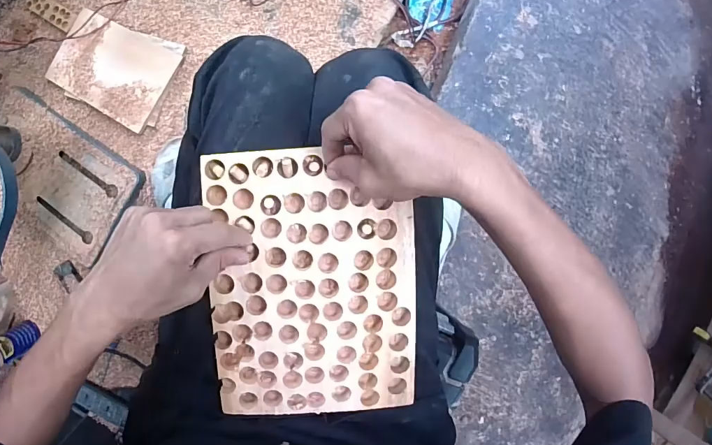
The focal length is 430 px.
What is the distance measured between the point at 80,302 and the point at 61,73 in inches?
27.62

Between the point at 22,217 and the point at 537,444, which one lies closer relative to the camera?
the point at 22,217

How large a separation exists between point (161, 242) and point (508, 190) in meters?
0.22

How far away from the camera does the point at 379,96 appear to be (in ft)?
0.88

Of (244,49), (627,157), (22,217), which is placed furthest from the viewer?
(627,157)

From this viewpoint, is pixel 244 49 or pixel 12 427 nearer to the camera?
pixel 12 427

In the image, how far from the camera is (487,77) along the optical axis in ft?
2.77

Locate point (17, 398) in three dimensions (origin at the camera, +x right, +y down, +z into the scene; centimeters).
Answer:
(-25.9, 15.0, 24.3)

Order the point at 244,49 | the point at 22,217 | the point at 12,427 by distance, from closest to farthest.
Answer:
the point at 12,427, the point at 244,49, the point at 22,217

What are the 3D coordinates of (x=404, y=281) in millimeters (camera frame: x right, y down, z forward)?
(41, 50, 361)

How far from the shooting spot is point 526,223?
0.26 metres

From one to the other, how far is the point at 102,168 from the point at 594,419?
33.85 inches

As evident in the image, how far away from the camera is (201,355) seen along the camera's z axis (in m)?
0.35

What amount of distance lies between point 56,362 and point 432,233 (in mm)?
340

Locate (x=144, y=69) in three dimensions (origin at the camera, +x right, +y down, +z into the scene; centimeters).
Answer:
(-40.3, -29.8, 72.6)

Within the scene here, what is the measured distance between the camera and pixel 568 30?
856 mm

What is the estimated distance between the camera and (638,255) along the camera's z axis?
0.90 m

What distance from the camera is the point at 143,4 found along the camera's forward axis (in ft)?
2.44

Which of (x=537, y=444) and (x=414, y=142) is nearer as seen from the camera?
(x=414, y=142)

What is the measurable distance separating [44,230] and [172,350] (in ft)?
1.92

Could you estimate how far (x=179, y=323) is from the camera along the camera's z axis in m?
0.37

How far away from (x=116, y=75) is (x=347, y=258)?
66.4 cm

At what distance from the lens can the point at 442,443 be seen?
0.41m
